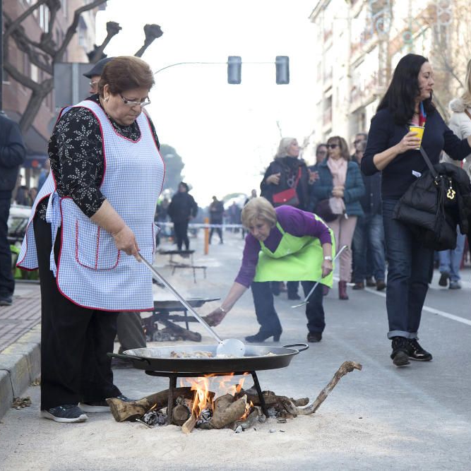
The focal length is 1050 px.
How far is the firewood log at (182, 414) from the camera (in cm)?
481.4
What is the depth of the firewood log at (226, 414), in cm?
473.8
